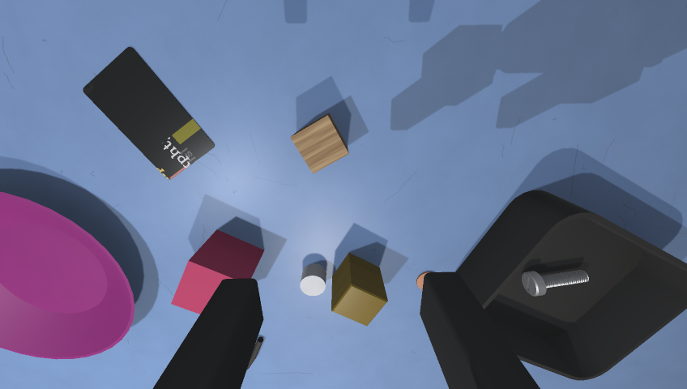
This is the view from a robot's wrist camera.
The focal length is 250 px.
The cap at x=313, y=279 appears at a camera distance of 9 in.
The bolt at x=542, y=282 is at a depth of 9 in.
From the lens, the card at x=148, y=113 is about 8 in away.
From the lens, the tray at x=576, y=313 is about 11 in away.
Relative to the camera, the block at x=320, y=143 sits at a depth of 7 in.
